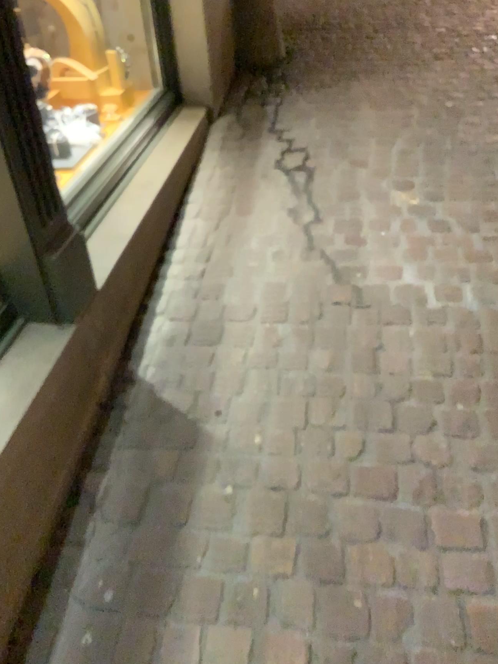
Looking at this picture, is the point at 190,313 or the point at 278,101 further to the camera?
the point at 278,101

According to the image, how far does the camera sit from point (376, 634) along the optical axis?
1.21 metres

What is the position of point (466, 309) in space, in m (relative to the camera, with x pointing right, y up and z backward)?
(0.66, 0.07, -1.91)

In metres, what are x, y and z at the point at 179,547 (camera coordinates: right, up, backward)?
(-0.15, -0.47, -1.37)

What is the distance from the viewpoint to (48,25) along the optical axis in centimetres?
300

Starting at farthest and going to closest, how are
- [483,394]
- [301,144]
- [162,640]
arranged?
[301,144], [483,394], [162,640]

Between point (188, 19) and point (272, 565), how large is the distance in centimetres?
255

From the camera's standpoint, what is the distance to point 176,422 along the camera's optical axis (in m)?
1.65

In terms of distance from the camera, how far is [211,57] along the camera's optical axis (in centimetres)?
303

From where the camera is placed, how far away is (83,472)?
156 cm

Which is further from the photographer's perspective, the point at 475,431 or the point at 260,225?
the point at 260,225

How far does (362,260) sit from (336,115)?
1.29 meters

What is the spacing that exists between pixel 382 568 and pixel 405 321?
80 centimetres

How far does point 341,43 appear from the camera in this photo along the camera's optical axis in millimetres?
3988

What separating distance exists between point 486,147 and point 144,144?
1495 mm

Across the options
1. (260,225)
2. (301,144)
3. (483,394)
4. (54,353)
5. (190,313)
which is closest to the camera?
(54,353)

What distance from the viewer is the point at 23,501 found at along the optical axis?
51.6 inches

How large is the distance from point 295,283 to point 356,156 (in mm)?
983

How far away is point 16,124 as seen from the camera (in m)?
1.33

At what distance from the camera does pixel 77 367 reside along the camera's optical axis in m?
1.58

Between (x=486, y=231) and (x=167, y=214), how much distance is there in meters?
1.19

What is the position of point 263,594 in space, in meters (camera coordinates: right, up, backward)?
(0.03, -0.53, -1.28)

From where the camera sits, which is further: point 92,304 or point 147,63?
point 147,63
